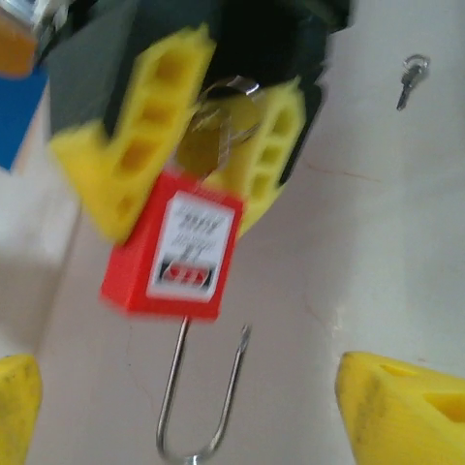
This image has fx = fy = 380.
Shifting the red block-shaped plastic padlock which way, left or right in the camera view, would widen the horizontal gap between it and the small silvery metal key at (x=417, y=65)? left
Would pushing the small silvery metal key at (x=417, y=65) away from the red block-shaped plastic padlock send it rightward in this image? yes
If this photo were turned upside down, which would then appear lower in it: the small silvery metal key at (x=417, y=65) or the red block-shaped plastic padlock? the small silvery metal key
